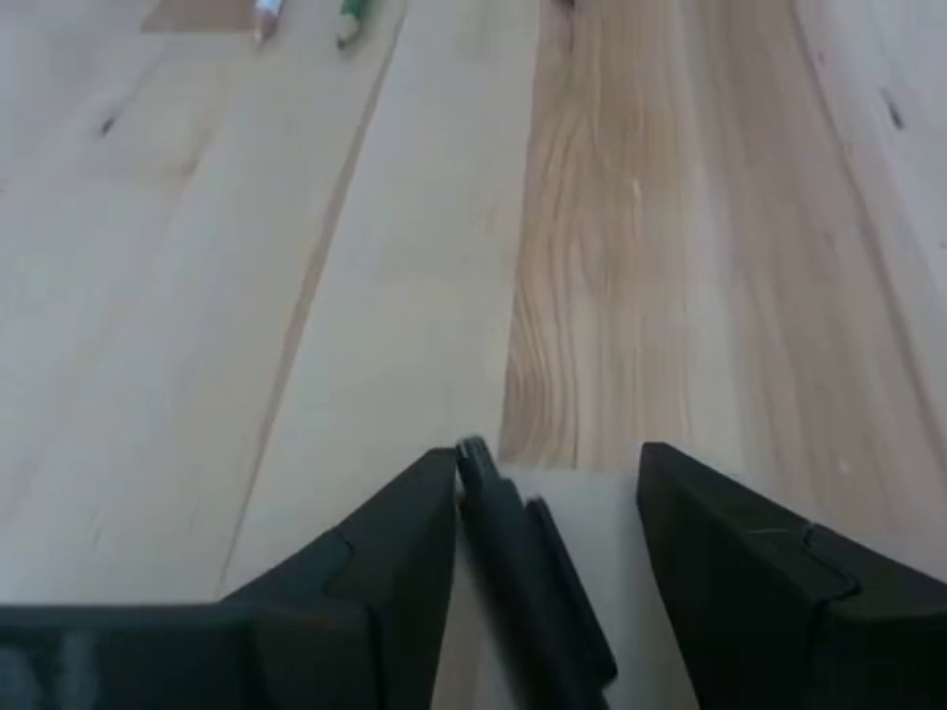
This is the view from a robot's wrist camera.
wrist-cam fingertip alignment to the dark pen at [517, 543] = 0.6 cm to the left; 0.7 cm down
